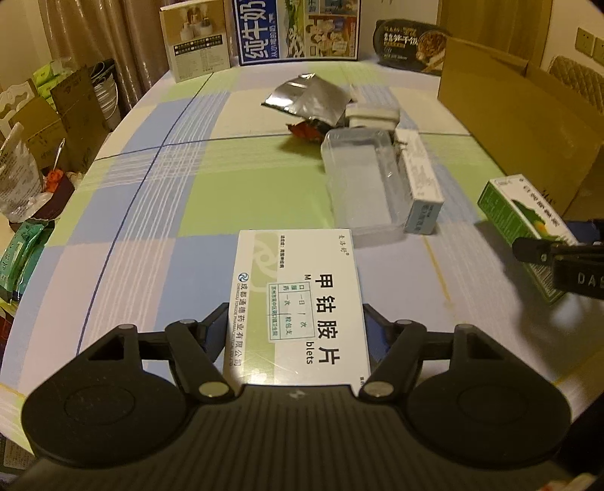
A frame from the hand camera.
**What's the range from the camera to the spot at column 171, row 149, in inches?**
It's about 13.3 inches away.

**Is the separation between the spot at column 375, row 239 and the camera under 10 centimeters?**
No.

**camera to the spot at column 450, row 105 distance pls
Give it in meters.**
Approximately 0.388 meters.

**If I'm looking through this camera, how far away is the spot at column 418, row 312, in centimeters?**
18.3 centimeters or so.

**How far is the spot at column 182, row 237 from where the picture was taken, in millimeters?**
It's about 238 millimeters away.

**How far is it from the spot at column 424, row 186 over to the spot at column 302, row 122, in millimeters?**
Estimated: 159 millimeters.

